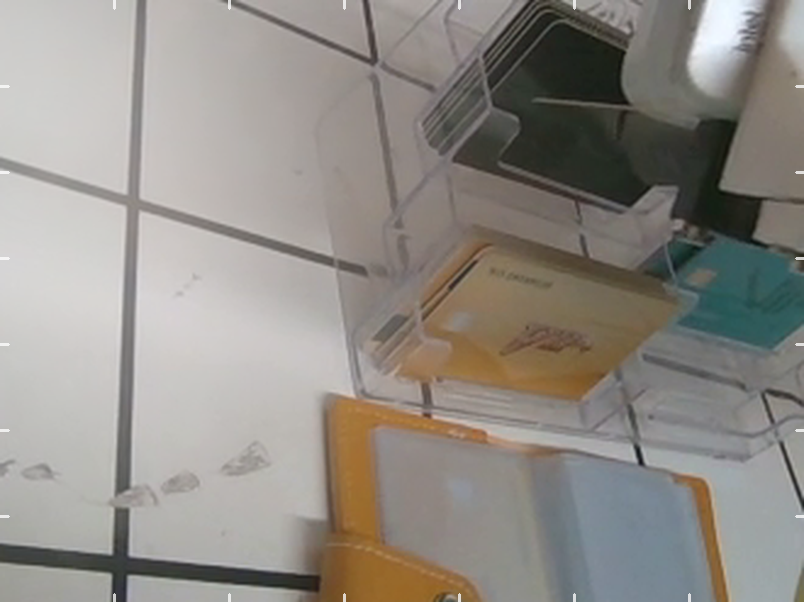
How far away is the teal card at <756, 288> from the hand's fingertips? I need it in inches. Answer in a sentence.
It measures 11.5 in.
